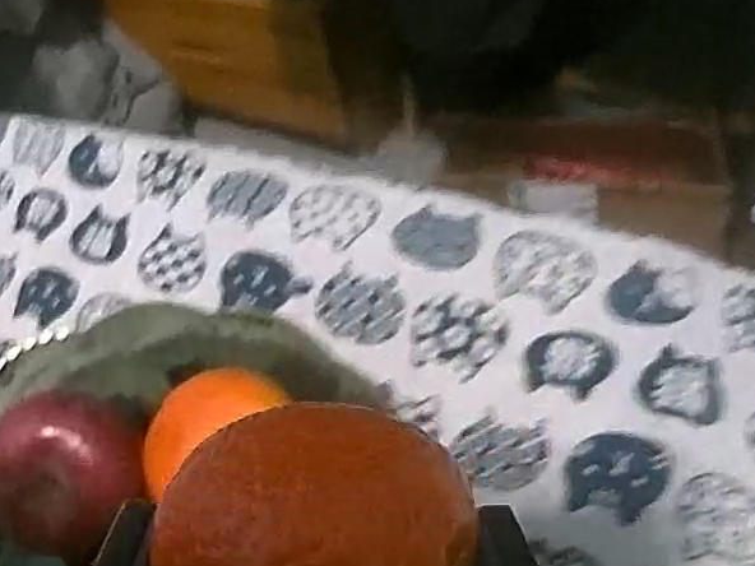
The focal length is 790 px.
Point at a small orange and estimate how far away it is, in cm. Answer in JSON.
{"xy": [207, 398], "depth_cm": 28.9}
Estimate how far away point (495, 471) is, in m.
0.29
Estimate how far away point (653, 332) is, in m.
0.30
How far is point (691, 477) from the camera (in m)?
0.26
